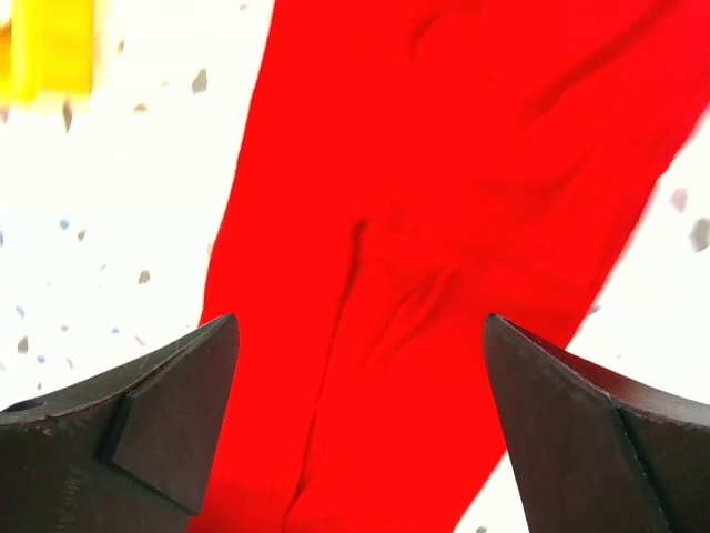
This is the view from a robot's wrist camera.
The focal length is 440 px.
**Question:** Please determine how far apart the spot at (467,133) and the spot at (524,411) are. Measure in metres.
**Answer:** roughly 0.182 m

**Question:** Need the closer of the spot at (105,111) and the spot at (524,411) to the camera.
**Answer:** The spot at (524,411).

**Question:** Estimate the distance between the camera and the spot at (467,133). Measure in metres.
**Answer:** Estimated at 0.251 m.

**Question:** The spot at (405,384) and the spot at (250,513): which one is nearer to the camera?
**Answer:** The spot at (405,384).

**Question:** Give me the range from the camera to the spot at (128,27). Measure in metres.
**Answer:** The depth is 0.320 m.

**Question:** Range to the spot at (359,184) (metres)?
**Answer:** 0.278 m or so.

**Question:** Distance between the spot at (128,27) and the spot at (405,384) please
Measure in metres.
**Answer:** Looks like 0.329 m.

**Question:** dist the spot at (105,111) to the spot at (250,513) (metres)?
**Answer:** Straight line: 0.350 m.

